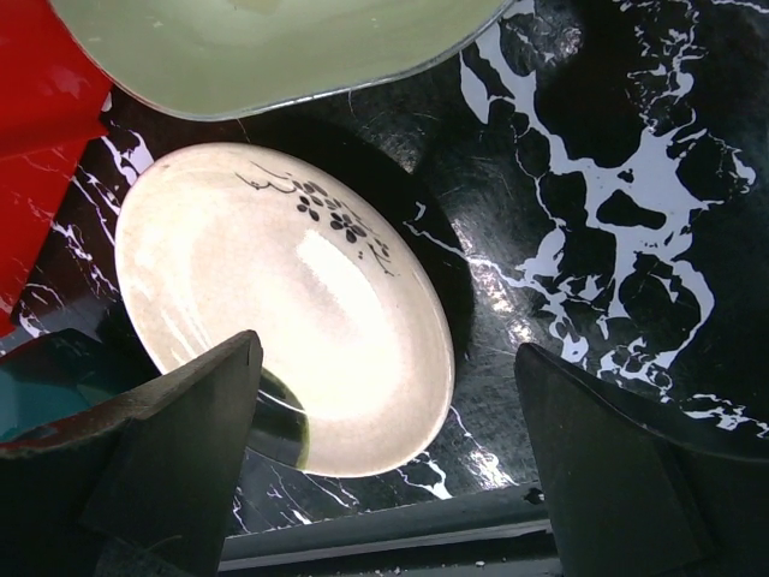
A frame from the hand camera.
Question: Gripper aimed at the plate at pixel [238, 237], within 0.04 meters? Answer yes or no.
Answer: no

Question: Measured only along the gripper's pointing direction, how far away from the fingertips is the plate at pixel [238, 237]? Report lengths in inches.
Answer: 2.2 inches

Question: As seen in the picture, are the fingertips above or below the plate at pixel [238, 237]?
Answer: below

